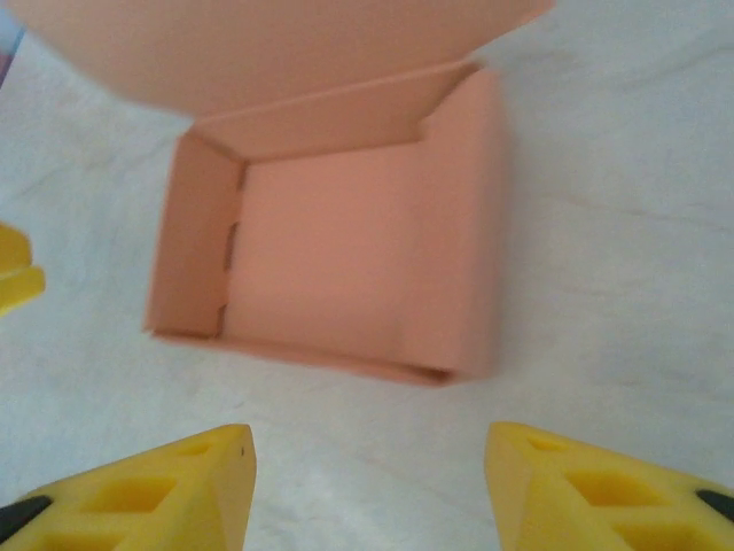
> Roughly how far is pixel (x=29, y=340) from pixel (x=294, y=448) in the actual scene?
Looks like 25.9cm.
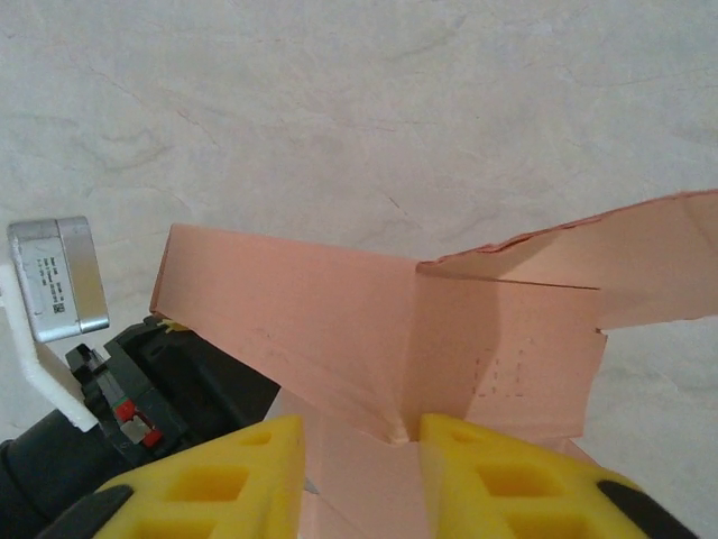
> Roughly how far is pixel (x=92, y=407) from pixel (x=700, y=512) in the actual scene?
Looks like 32.5cm.
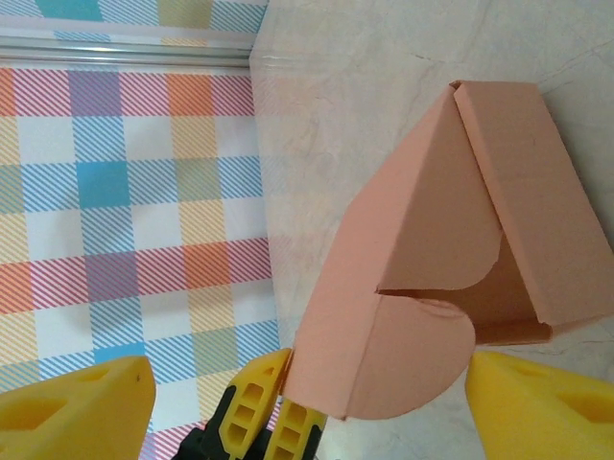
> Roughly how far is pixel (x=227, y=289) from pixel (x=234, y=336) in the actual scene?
Looks like 9.7cm.
